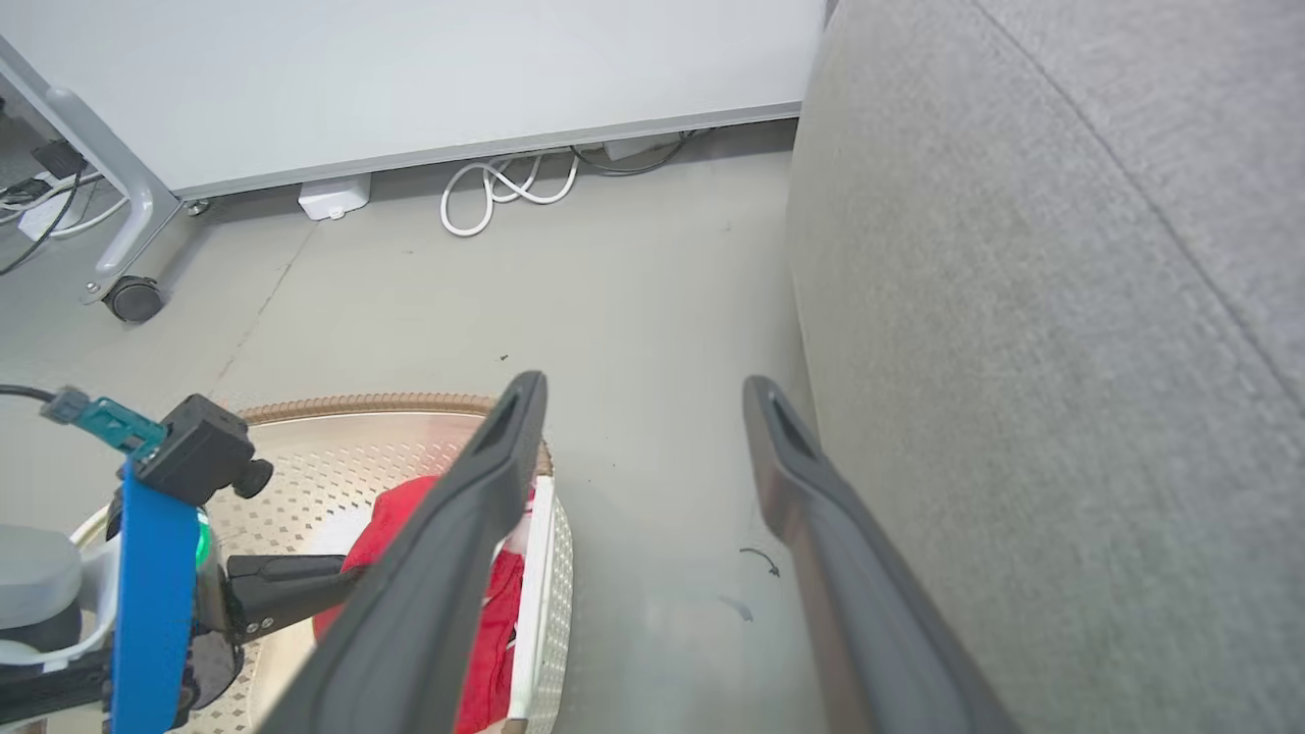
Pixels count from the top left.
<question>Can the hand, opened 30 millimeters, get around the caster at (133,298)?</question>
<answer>No.</answer>
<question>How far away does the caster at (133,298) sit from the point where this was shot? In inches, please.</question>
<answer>The depth of the caster at (133,298) is 25.0 inches.</answer>
